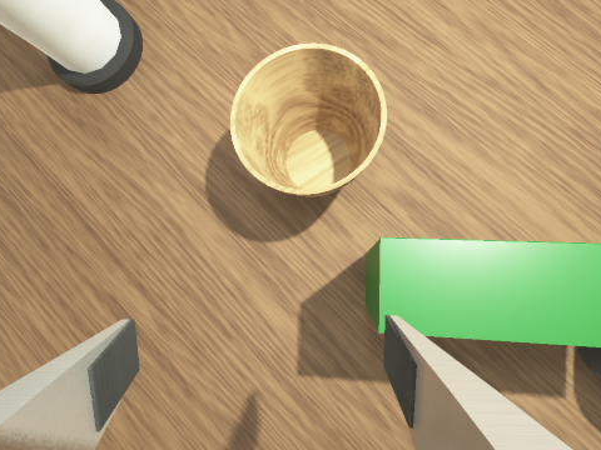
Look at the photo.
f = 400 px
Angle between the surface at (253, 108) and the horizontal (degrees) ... 81
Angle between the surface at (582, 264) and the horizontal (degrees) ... 0
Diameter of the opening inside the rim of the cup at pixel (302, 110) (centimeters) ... 9.0
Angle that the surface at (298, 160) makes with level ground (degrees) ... 0
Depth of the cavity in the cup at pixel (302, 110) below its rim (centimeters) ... 9.7
